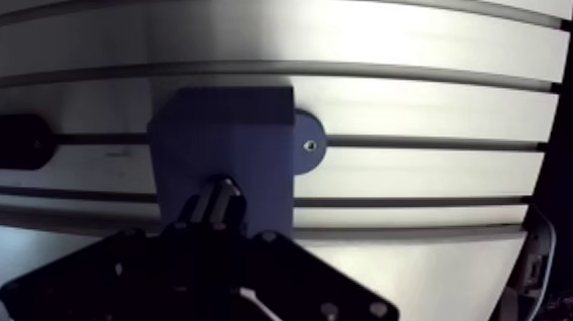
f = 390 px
Ranking the small screw at (307, 145) and the surface at (180, 117) by depth, the farther comes out as the small screw at (307, 145).
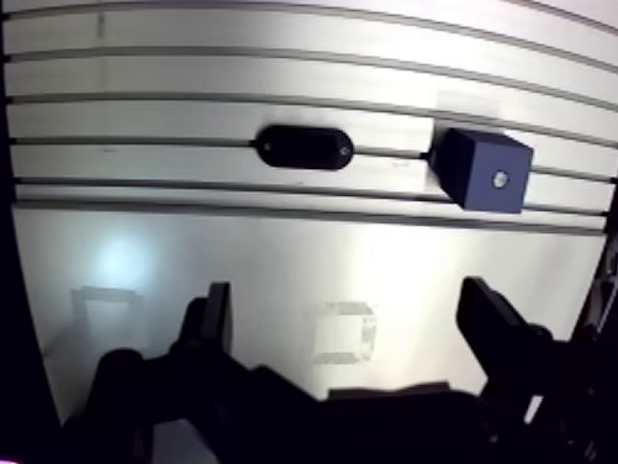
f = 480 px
Ranking the blue cube at (481, 170) and the surface at (254, 247) by depth, the farther comes out as the surface at (254, 247).
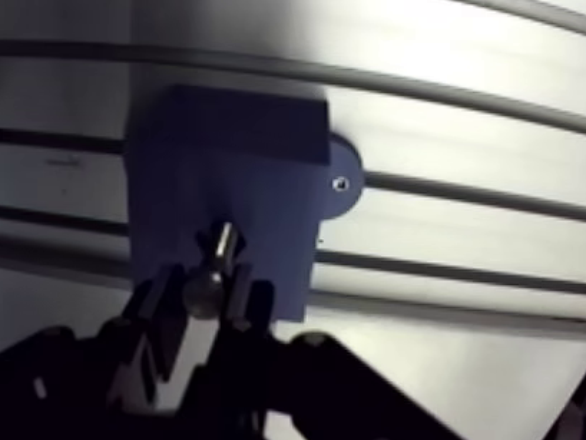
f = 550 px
Ranking the surface at (467, 416) and the surface at (522, 168) by depth, the farther comes out as the surface at (467, 416).
